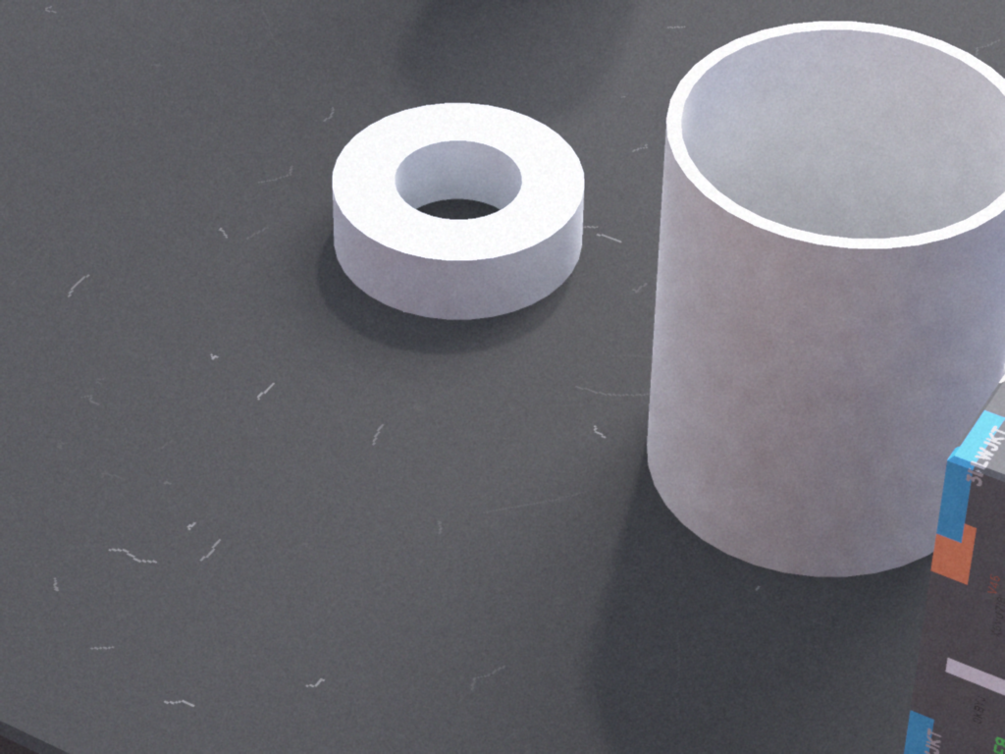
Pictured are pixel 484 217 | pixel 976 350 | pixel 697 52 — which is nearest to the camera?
pixel 976 350

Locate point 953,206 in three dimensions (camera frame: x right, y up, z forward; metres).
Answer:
(0.103, 0.039, 0.732)

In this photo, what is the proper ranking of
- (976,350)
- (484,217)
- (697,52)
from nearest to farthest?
(976,350), (484,217), (697,52)

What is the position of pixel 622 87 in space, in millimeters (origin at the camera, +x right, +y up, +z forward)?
(32, 78, 859)

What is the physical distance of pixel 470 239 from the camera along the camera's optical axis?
0.781 metres

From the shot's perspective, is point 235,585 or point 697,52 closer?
point 235,585

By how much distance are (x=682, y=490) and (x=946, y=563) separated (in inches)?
8.27

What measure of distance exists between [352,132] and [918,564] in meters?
0.207

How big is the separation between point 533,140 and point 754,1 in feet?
0.361

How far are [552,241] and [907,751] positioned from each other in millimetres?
257

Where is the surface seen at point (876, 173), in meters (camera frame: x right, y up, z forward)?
(0.087, 0.047, 0.741)

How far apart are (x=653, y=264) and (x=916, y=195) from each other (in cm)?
8.8

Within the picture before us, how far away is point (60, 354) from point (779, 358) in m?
0.190

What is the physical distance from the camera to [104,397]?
0.765 m

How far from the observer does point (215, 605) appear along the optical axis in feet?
2.343

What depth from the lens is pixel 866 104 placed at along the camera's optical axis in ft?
2.391

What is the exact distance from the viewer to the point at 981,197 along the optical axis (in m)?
0.721

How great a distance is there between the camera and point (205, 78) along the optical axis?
33.84 inches

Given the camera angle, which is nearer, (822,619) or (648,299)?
(822,619)

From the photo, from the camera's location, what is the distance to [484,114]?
0.818 meters

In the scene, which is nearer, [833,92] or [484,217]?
[833,92]

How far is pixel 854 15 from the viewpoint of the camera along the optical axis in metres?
0.885

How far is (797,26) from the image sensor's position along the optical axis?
28.20 inches
